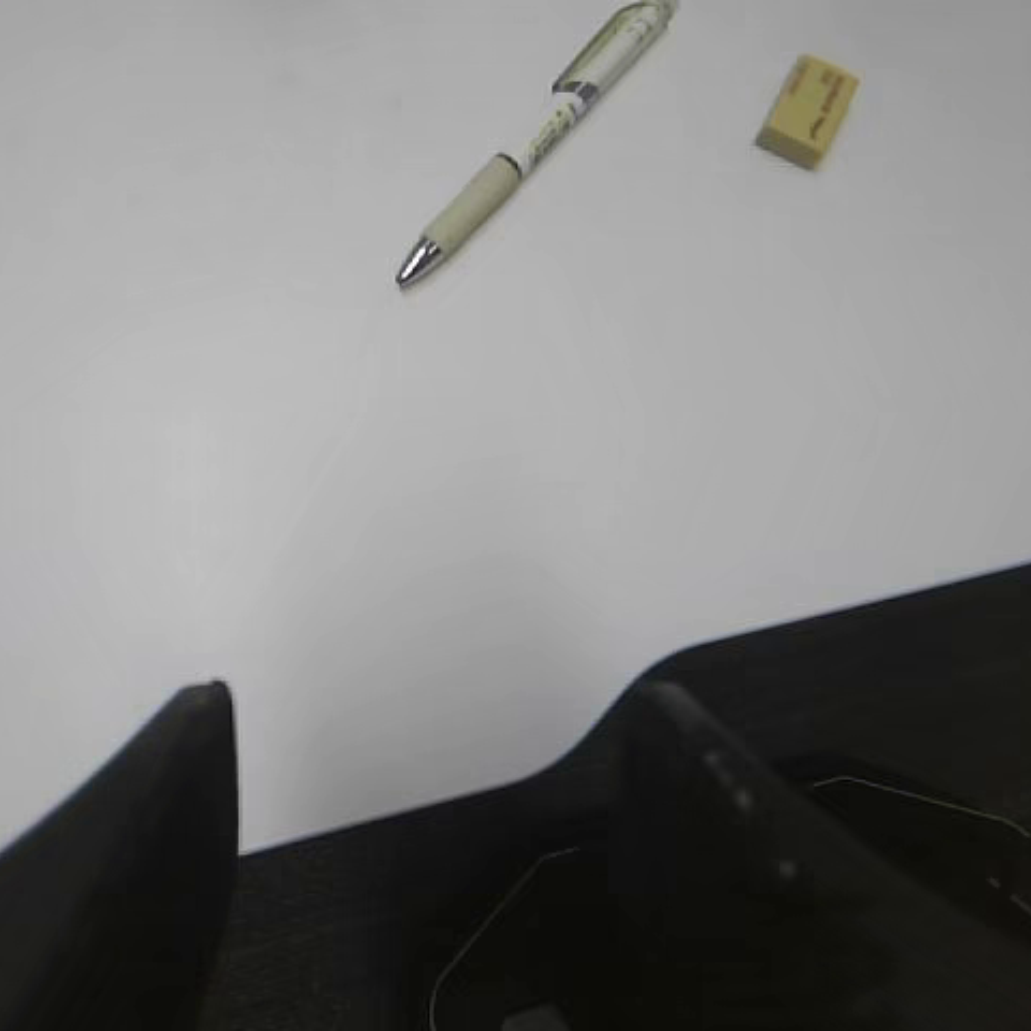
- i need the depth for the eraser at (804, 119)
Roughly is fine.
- 14 inches
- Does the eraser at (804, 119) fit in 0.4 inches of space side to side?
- nope
